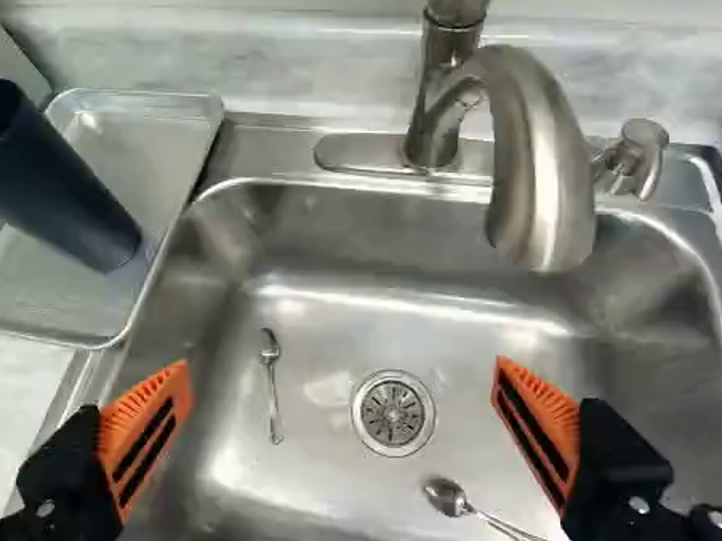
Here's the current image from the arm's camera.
Question: Camera-to-sink basin at pixel (x=340, y=312) range? Use a full sentence.
Answer: In camera coordinates, the sink basin at pixel (x=340, y=312) has a depth of 22.8 in.

Question: distance camera pixel (x=511, y=383)
Tell me briefly.
Answer: Looking through the camera, pixel (x=511, y=383) is about 6.4 in away.

Question: What's the front-to-back distance from the faucet at pixel (x=535, y=162) to the dark blue cup at pixel (x=26, y=176), relative to the camera? Use a full sentence.
Answer: Measured from the camera, the dark blue cup at pixel (x=26, y=176) sits behind the faucet at pixel (x=535, y=162) by 3.1 in.

Question: Does the metal tray at pixel (x=92, y=296) lie farther from the camera than pixel (x=45, y=5)? True or false?
Answer: False.

